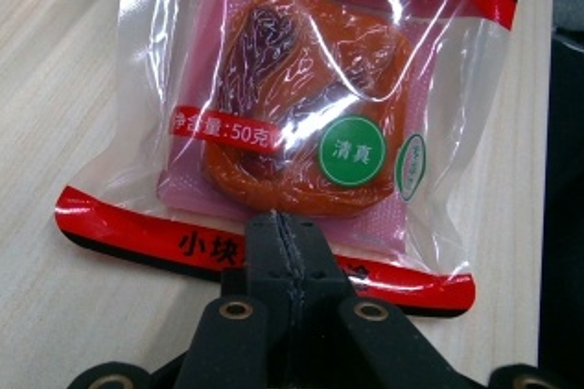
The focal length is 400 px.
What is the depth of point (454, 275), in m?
0.117
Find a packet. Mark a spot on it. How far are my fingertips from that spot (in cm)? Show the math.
Where the fingertips would meet: at (277, 248), depth ≈ 11.4 cm
Packet: at (304, 109), depth ≈ 9.3 cm
Forward = object depth - fingertip depth = 9.3 - 11.4 = -2.1 cm
Right of the fingertips ≈ 0.5 cm
Down from the fingertips ≈ -3.4 cm
Total distance = √(forward² + right² + down²) = √((-2.1)² + 0.5² + (-3.4)²) = 4.0 cm
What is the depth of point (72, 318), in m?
0.104
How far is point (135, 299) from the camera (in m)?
0.108
